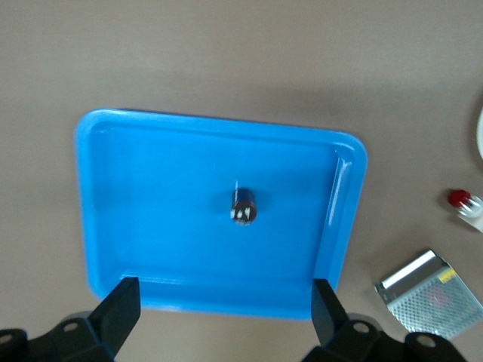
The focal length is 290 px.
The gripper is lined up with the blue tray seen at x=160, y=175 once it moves 95 mm left and 55 mm up.
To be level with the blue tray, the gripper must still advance 209 mm.
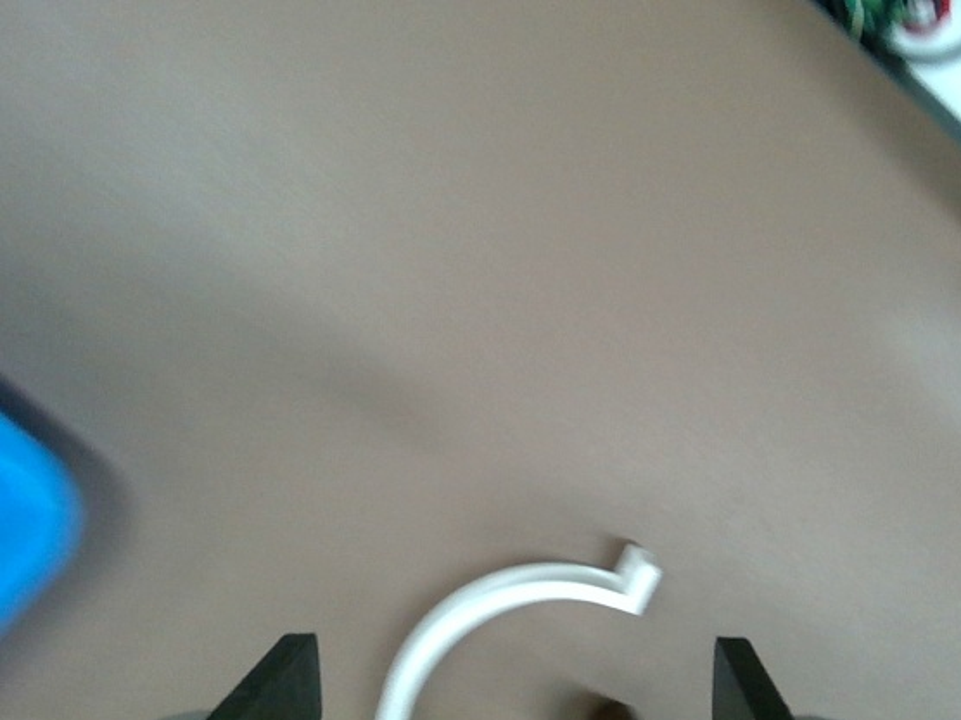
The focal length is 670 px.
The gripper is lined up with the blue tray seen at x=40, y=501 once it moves 197 mm left and 21 mm up.
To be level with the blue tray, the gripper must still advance 103 mm.
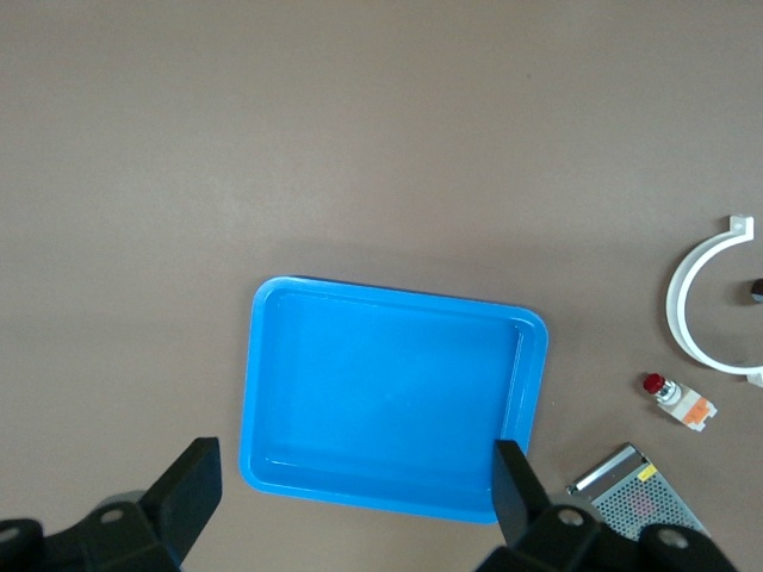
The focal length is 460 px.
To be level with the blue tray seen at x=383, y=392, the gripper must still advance 386 mm.
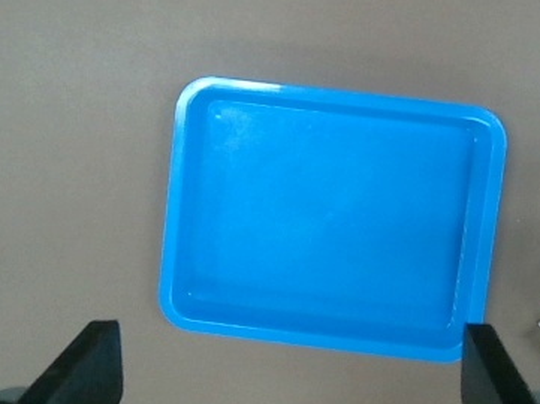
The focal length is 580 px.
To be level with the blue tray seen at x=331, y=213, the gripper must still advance 446 mm.
